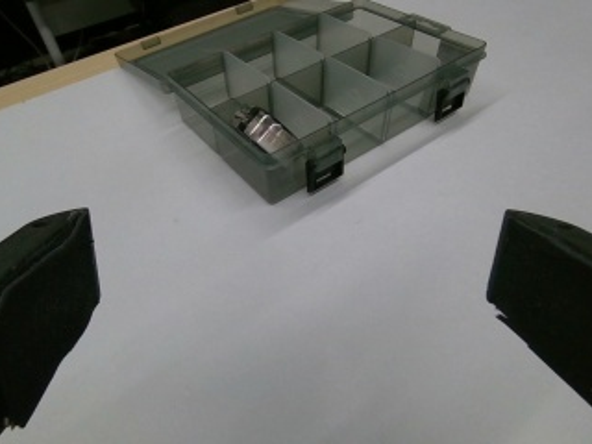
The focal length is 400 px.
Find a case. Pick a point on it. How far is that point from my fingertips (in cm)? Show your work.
Where the fingertips would meet: at (300, 229), depth ≈ 11.2 cm
Case: at (350, 78), depth ≈ 27.4 cm
Ahead = object depth - fingertip depth = 27.4 - 11.2 = 16.2 cm
Right of the fingertips ≈ 4.9 cm
Down from the fingertips ≈ -10.0 cm
Straight-line distance = √(ahead² + right² + down²) = √(16.2² + 4.9² + (-10.0)²) = 19.7 cm
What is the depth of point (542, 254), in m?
0.077
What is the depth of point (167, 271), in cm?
22.3
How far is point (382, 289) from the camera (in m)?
0.205
